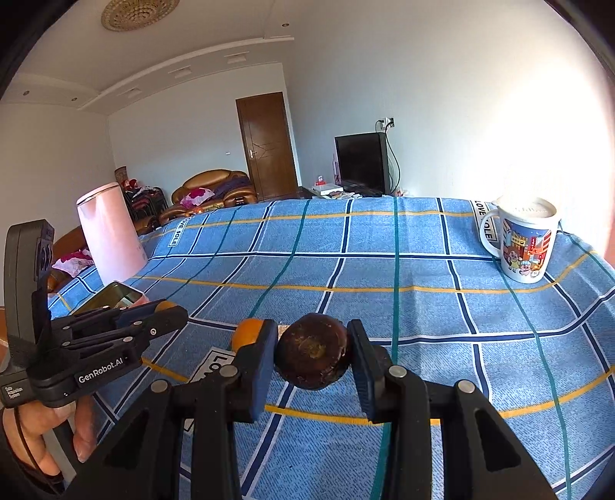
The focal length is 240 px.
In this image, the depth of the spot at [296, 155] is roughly 420.5 centimetres.
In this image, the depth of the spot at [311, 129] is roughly 301.6 centimetres.
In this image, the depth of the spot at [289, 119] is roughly 384.7 centimetres.
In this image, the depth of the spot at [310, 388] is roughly 9.7 centimetres.
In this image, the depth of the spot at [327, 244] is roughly 36.3 centimetres.
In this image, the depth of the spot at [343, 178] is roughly 208.9 centimetres.
